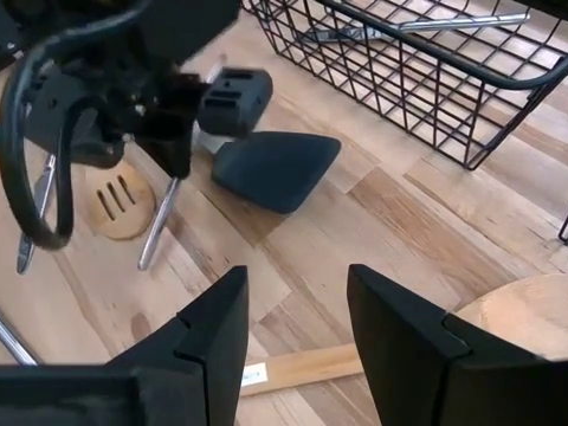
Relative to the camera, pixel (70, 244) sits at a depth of 0.349 meters.
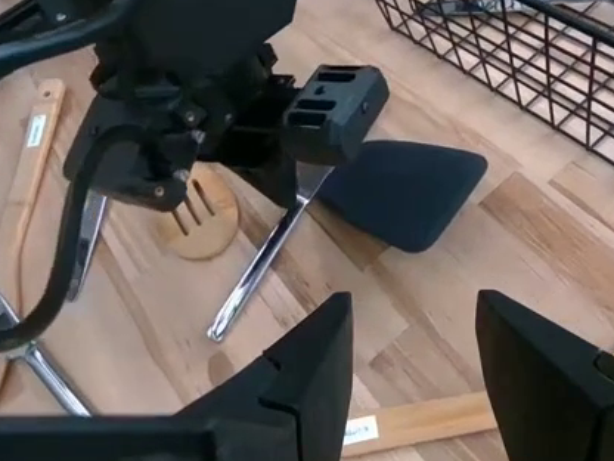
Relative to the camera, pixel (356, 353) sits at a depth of 0.292 meters.
